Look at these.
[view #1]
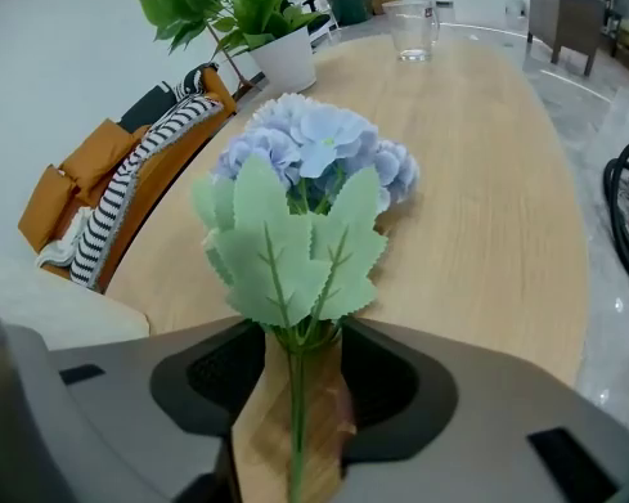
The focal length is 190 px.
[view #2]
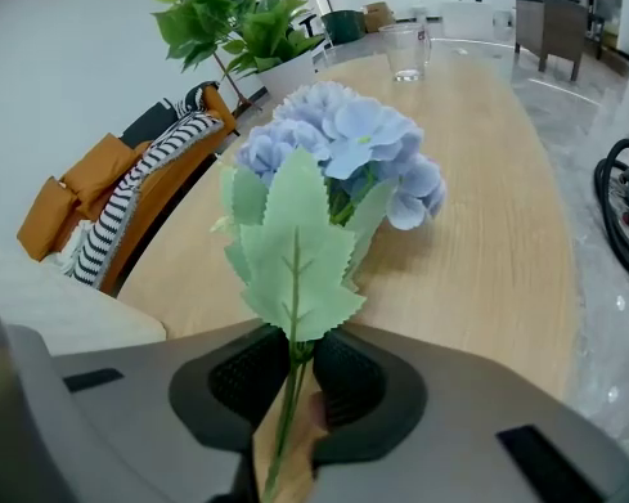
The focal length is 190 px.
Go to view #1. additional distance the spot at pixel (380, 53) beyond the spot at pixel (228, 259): 18 cm
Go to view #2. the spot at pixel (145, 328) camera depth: 16 cm
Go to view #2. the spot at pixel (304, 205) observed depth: 8 cm
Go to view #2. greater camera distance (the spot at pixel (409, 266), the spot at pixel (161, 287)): the spot at pixel (161, 287)
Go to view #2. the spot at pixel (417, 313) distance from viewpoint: 12 cm
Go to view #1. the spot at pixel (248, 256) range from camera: 8 cm
